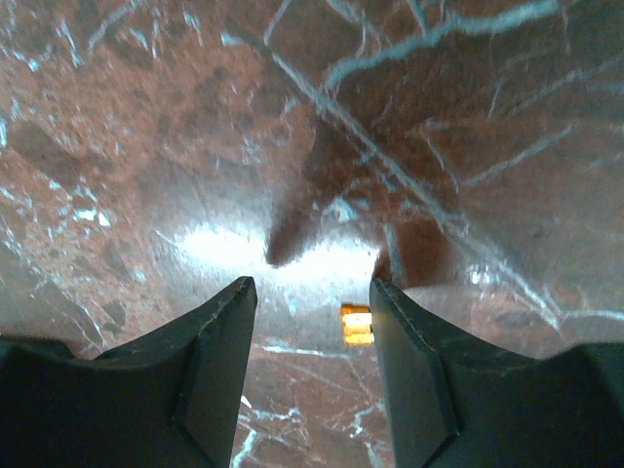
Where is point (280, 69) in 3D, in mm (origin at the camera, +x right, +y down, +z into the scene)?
(-11, -52, 119)

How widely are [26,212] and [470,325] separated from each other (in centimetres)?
20.2

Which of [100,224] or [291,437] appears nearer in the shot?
[100,224]

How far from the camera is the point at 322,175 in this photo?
0.133 metres

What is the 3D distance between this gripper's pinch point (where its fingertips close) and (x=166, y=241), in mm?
62

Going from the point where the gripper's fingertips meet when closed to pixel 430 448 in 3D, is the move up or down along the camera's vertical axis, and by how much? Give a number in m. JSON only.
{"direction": "down", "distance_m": 0.023}

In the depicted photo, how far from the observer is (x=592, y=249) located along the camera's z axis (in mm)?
124

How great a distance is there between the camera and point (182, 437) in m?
0.070

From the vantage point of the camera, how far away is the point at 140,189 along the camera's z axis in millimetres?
154

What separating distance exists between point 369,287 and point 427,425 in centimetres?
8.2

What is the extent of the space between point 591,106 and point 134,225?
168 mm

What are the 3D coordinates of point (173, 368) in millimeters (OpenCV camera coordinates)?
(-24, 22, 64)

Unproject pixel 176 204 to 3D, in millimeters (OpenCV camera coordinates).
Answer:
(-55, -13, 153)

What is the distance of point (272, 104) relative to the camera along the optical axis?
0.125 metres

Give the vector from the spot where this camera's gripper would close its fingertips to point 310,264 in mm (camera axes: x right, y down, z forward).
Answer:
(4, -7, 4)

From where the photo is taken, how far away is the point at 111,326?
202mm

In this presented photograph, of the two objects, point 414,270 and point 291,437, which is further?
point 291,437

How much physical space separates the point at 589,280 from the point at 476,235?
41 mm

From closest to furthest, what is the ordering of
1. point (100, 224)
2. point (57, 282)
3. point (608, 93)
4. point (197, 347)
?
point (197, 347), point (608, 93), point (100, 224), point (57, 282)

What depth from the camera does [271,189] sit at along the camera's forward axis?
14.1 centimetres

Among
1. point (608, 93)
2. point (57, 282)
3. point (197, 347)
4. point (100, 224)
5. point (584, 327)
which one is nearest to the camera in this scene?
point (197, 347)

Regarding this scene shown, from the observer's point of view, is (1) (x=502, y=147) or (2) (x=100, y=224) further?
(2) (x=100, y=224)

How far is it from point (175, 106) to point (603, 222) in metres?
0.146

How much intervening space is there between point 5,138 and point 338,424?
202 millimetres

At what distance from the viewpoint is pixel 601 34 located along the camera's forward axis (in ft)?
0.319

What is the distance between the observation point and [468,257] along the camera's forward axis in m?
0.136

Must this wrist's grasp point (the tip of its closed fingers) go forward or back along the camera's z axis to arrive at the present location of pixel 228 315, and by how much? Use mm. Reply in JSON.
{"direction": "back", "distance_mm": 45}
